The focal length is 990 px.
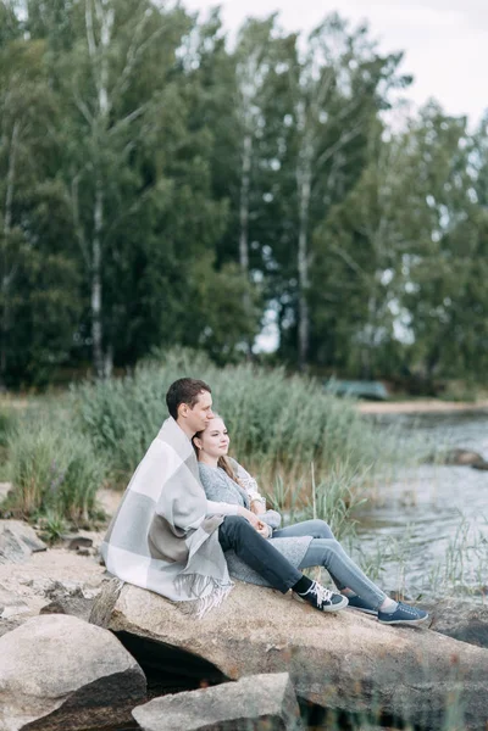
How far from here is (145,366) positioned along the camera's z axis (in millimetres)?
11969

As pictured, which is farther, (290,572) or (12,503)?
(12,503)

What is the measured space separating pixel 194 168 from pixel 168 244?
2372mm

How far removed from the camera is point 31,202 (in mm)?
24578

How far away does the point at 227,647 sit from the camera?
174 inches

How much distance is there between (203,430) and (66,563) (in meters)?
2.31

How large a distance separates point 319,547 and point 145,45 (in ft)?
78.8

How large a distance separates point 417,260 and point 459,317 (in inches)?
119

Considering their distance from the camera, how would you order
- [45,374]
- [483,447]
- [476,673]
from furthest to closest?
[45,374] → [483,447] → [476,673]

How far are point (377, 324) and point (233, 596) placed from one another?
26403mm

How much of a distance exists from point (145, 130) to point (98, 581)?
21616 mm

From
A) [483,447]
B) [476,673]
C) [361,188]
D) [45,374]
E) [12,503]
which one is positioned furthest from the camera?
[361,188]

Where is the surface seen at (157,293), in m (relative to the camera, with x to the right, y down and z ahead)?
(-2.30, -1.94, 26.30)

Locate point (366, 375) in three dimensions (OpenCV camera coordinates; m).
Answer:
(3.88, 0.33, 31.16)

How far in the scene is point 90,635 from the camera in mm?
4234

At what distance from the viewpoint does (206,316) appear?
89.8ft

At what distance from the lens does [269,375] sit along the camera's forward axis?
11734 mm

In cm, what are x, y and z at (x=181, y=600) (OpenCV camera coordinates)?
(-29, 107, 449)

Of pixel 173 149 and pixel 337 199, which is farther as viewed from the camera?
pixel 337 199

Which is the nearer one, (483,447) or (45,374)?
(483,447)

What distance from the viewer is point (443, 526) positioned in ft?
29.1

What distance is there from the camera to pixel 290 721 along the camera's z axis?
3.83m

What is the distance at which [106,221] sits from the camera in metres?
26.2
